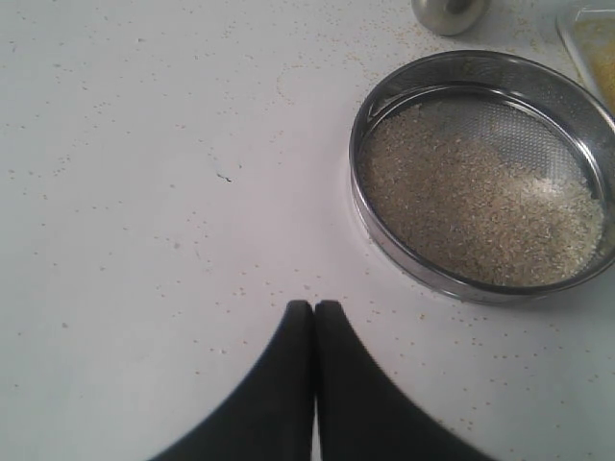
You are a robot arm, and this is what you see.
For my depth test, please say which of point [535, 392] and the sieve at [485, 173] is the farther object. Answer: the sieve at [485, 173]
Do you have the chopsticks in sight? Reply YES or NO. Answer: NO
